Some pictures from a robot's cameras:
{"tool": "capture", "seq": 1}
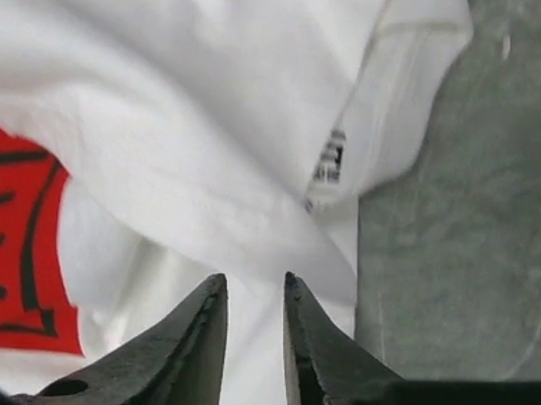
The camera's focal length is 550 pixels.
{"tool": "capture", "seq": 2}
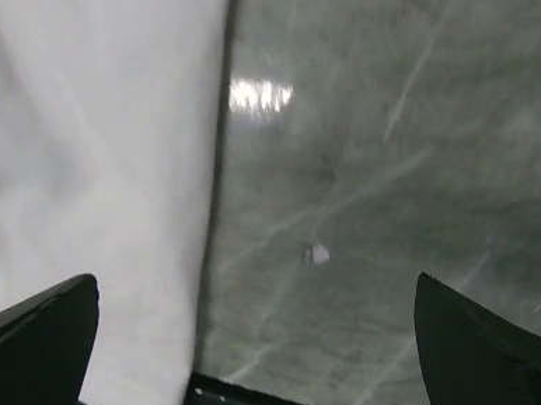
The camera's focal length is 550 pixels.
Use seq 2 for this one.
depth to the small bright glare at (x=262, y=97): 184 millimeters.
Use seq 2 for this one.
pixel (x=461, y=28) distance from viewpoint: 157 millimeters.
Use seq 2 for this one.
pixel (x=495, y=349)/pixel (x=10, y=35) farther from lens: Pixel (x=10, y=35).
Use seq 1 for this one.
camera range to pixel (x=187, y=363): 98 millimeters.
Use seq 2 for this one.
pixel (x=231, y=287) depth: 218 millimeters.
